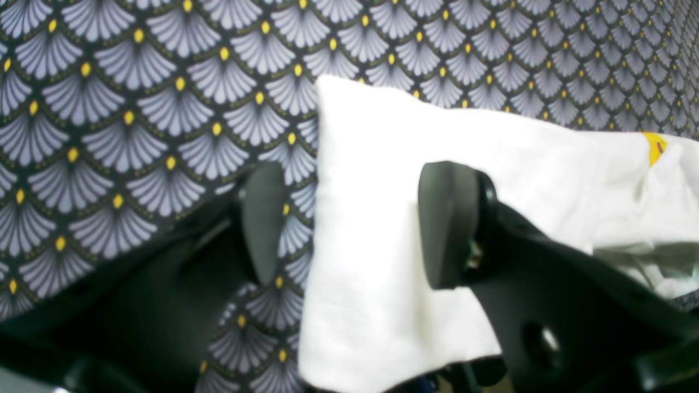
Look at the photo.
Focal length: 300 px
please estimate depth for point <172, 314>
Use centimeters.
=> I'd say 6.6 centimeters.
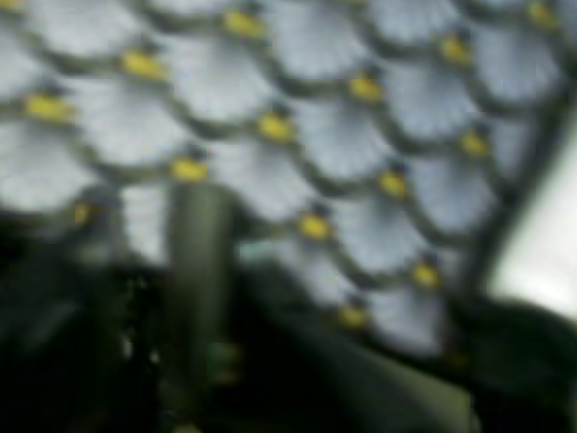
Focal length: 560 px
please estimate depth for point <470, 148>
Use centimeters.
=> I'd say 17.8 centimeters.
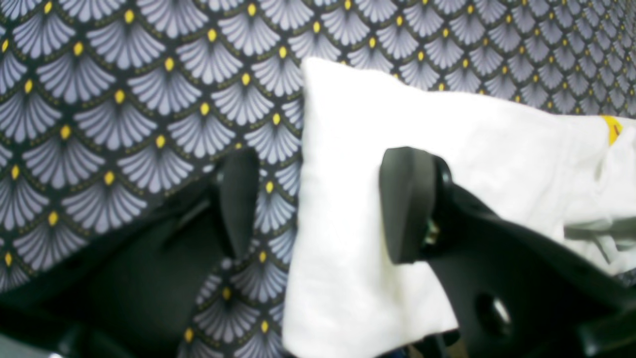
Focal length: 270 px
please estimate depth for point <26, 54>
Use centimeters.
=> I'd say 12.2 centimeters.
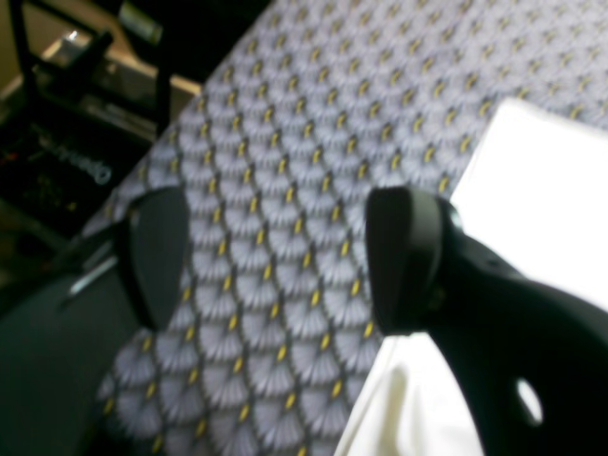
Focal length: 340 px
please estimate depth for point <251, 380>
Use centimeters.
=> I'd say 21.2 centimeters.
